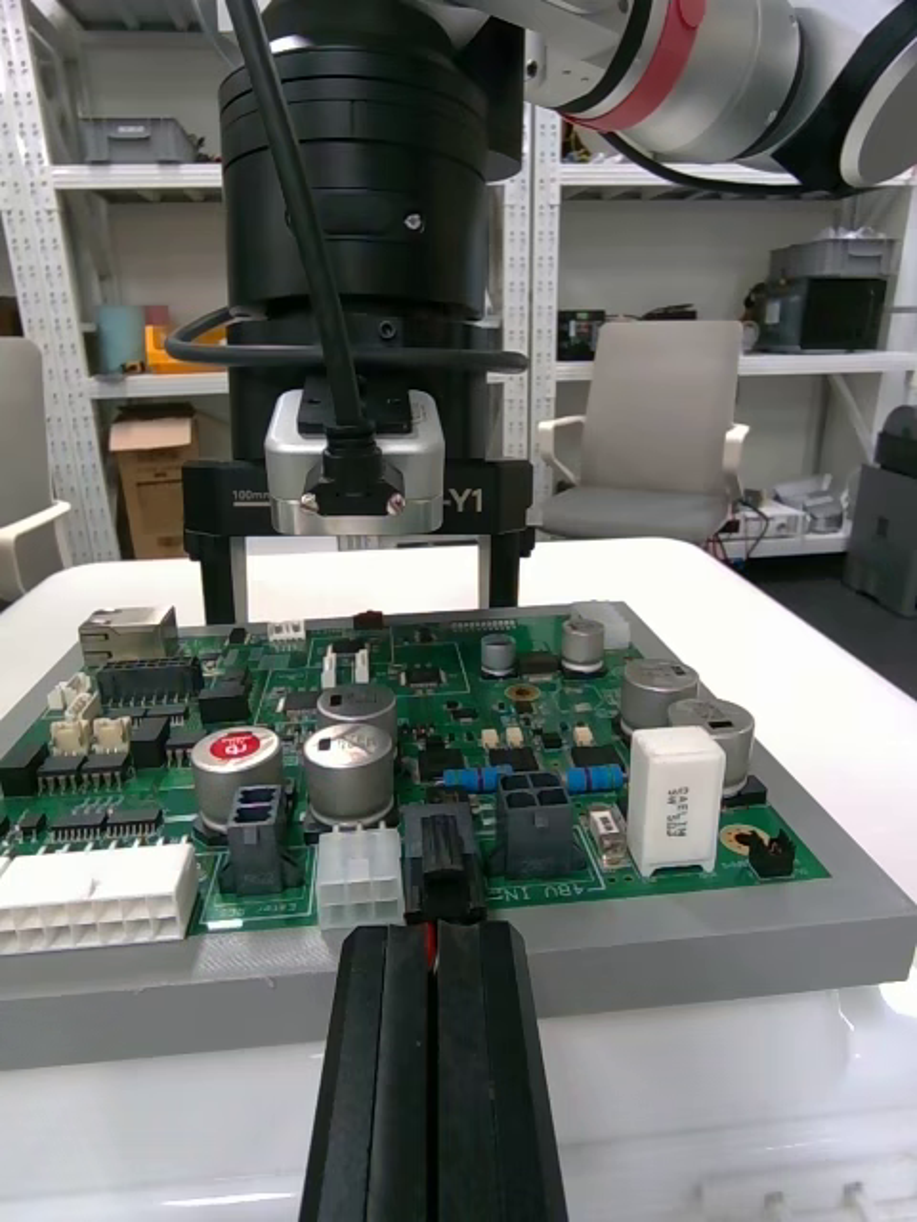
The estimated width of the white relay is 17 millimeters.
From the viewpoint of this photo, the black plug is 122 millimeters away.
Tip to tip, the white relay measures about 25 millimeters.
